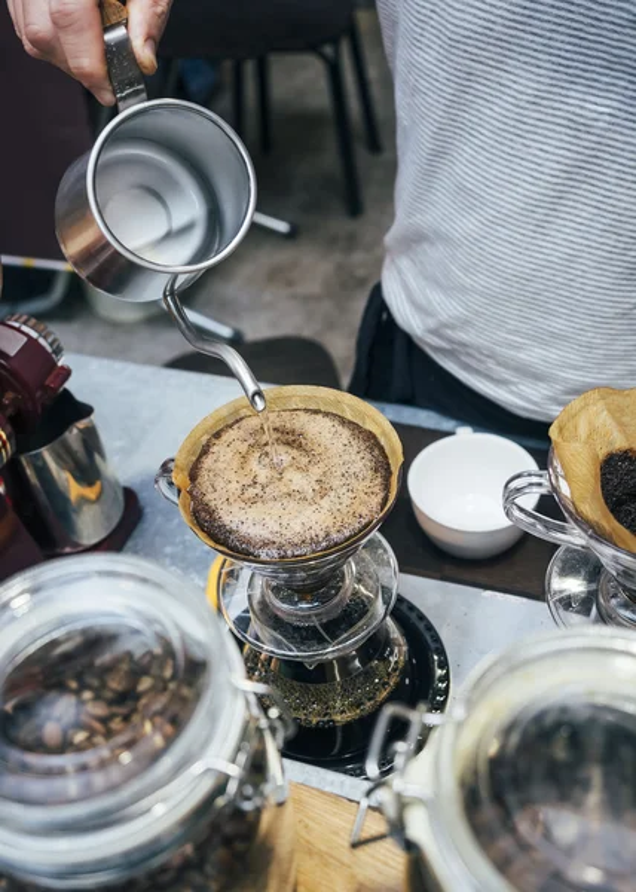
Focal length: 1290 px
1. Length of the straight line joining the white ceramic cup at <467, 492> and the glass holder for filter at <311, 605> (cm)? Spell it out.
Twenty centimetres
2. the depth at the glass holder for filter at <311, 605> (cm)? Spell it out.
Sixty-eight centimetres
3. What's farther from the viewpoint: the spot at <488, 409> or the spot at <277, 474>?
The spot at <488, 409>
